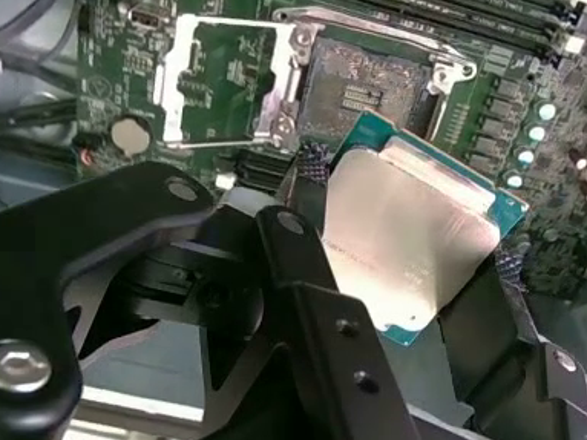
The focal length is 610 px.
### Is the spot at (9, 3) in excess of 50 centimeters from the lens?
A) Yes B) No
B)

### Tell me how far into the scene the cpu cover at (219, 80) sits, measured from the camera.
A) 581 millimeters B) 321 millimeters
B)

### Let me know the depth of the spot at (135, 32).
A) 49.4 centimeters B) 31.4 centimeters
B)

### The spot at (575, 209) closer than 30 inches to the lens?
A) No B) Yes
B)

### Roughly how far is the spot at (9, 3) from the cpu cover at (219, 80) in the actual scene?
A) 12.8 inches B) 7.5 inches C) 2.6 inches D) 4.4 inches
D)

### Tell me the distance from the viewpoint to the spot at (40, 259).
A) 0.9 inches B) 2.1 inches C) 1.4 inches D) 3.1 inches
D)

